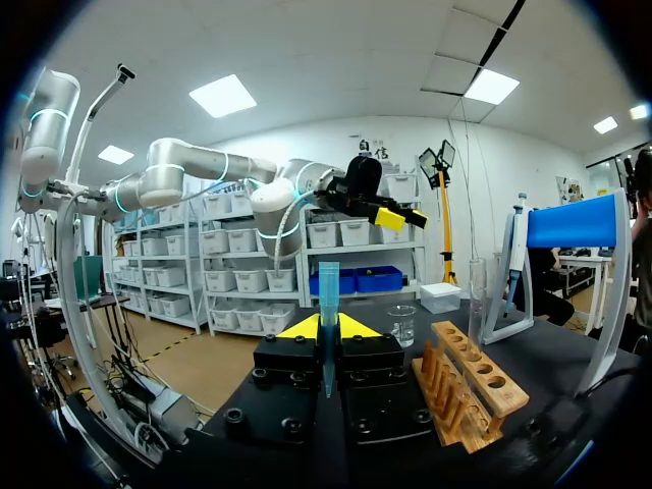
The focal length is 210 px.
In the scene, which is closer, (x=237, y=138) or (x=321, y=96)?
(x=321, y=96)

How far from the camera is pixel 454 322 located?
1.559ft

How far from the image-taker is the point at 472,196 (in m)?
2.322

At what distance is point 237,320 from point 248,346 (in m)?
0.345

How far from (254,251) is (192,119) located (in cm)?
192.4

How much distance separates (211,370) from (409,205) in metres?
2.372

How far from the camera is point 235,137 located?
266.9cm

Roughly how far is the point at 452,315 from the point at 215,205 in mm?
2350

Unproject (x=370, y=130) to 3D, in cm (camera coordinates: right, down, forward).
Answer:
(50.8, -137.8, 247.0)

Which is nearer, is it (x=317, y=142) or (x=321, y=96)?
(x=321, y=96)

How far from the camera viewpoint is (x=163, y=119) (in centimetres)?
178.5

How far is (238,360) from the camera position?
5.156ft

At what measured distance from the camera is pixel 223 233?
2045 mm

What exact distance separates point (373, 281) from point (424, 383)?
1.637 metres

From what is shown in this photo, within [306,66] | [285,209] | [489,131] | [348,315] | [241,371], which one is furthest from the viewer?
[489,131]

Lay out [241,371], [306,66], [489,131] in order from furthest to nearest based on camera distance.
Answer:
[489,131] > [306,66] > [241,371]

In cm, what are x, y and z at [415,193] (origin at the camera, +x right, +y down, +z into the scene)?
(81.4, -44.1, 192.6)

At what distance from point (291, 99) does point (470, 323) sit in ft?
8.428

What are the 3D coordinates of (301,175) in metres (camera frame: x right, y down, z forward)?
(-0.066, -0.141, 0.463)

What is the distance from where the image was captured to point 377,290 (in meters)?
1.857

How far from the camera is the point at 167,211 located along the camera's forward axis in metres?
2.202

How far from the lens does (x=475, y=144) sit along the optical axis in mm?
2333
